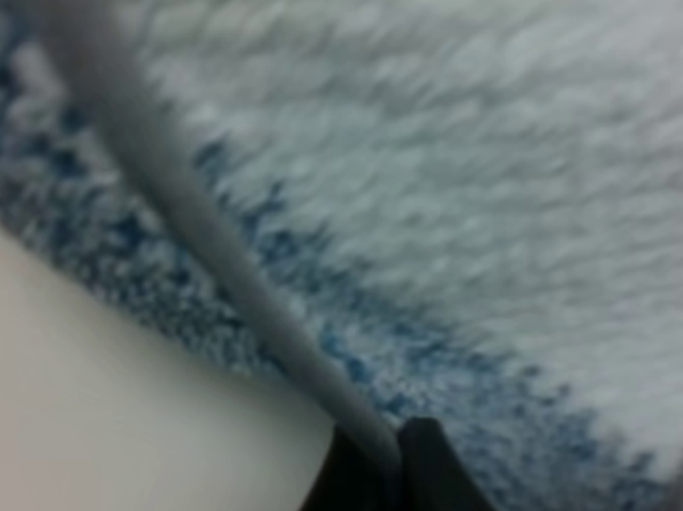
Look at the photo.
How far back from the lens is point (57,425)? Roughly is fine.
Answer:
Roughly 5 in.
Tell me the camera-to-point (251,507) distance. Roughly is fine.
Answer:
Roughly 6 in.
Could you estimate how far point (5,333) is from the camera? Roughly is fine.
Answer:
Roughly 5 in.
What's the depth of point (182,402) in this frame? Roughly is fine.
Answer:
Roughly 5 in.
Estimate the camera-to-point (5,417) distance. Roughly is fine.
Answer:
Roughly 5 in.
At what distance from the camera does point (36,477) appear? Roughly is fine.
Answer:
Roughly 5 in.
